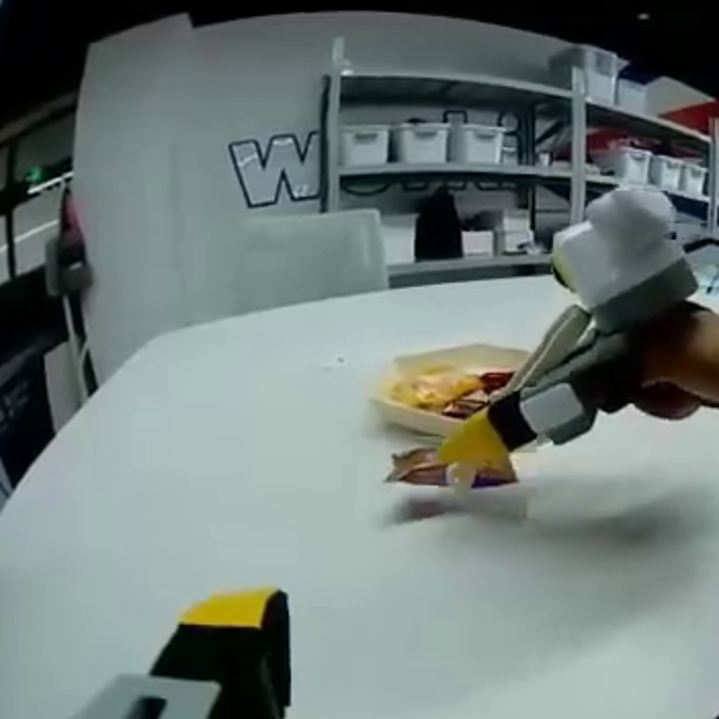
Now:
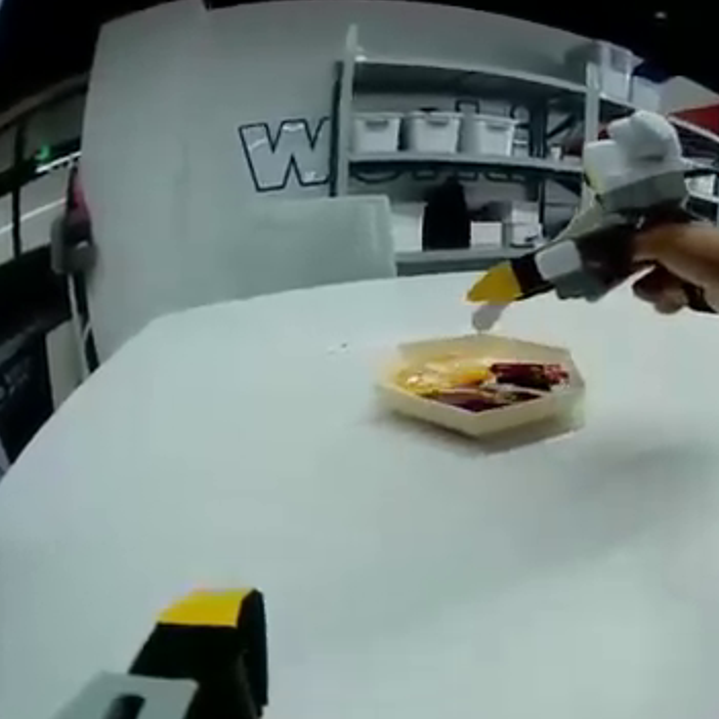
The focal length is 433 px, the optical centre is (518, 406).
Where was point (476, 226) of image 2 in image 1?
[468, 236]
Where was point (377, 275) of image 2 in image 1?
[371, 289]
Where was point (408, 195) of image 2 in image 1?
[399, 207]
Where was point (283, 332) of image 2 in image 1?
[280, 350]
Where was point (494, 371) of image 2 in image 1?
[487, 381]
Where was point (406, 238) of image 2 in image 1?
[398, 250]
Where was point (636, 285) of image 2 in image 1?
moved
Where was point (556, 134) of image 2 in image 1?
[544, 139]
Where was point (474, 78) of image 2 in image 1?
[460, 88]
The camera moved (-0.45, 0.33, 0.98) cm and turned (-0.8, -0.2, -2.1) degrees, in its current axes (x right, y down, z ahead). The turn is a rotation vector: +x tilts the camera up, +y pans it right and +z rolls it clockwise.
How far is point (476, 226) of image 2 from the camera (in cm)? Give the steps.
In image 1: (468, 236)
Lens distortion: too large to triangulate
Depth by eye ≈ 248.5 cm
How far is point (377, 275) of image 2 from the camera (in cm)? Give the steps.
In image 1: (371, 289)
Lens distortion: too large to triangulate
Depth by eye ≈ 118.2 cm
